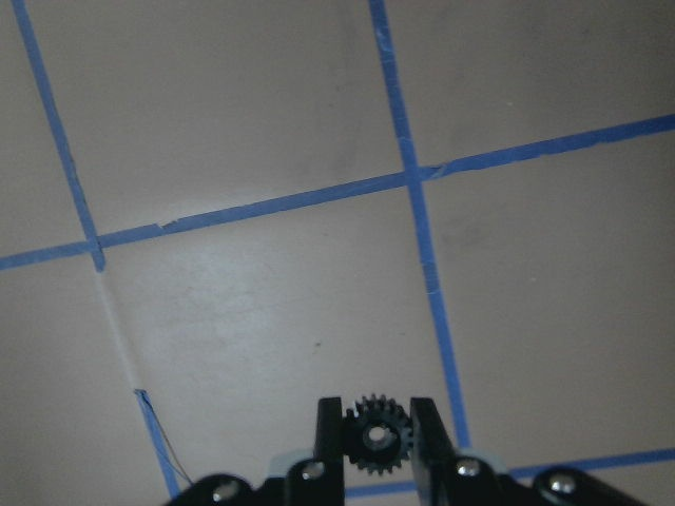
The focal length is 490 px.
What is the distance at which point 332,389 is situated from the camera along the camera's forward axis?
38.0 cm

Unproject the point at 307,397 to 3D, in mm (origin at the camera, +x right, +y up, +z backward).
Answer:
(-25, -114, -384)

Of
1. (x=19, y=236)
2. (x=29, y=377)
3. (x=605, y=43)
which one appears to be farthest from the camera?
(x=29, y=377)

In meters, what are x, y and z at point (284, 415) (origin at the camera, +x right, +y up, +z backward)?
(-0.044, -0.129, -0.390)

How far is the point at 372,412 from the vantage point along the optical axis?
0.144 m

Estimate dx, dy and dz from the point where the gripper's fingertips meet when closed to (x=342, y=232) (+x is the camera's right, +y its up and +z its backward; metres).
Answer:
(-0.010, 0.072, -0.191)

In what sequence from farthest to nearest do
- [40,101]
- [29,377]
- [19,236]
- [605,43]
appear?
[29,377]
[19,236]
[40,101]
[605,43]

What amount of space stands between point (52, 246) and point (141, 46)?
166 mm

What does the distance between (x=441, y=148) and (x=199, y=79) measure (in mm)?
172

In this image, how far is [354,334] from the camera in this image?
0.368 meters

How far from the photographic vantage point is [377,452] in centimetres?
13.4

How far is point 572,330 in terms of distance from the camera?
0.350 metres

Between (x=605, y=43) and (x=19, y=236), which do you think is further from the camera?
(x=19, y=236)

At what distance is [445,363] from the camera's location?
0.366 metres

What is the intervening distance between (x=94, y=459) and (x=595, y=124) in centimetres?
46.8

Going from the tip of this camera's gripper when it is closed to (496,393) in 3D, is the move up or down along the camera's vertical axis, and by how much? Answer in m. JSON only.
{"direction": "down", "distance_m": 0.048}

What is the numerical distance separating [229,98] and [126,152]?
3.43 inches

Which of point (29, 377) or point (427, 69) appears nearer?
point (427, 69)

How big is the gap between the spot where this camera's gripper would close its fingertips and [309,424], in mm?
244

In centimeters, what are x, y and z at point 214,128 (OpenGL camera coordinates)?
(-8.8, 8.8, -34.4)

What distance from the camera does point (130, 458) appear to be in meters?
0.414

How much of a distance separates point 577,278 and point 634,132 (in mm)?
103

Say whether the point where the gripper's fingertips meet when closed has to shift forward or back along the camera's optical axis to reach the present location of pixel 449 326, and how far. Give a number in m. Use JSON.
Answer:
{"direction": "forward", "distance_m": 0.199}

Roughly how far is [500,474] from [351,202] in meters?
0.251

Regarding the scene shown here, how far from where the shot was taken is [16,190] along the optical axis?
371mm

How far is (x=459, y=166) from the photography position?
0.333 meters

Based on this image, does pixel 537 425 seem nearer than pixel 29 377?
Yes
